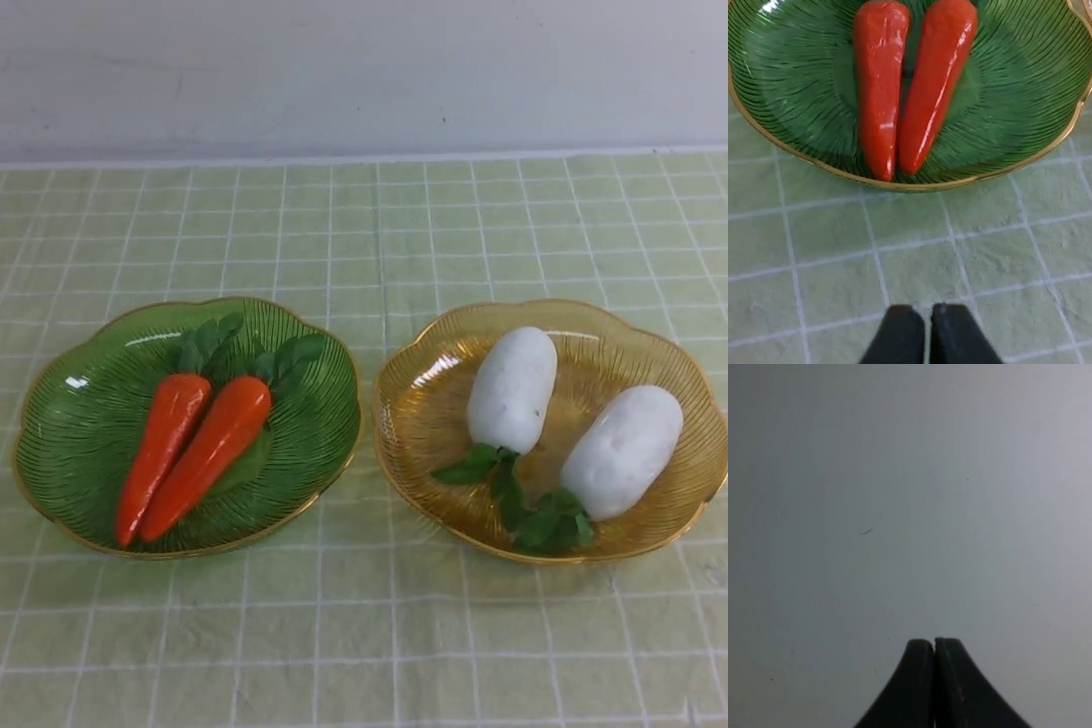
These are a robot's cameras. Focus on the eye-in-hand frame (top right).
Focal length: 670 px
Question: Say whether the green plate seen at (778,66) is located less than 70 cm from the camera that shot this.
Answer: yes

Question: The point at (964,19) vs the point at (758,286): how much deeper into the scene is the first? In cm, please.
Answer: 8.0

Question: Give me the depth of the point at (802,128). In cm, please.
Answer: 43.0

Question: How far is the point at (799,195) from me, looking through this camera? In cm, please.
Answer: 40.7

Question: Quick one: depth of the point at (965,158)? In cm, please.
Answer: 43.0

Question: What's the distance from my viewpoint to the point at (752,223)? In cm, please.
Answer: 39.4

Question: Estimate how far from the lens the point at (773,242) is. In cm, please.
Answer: 38.8

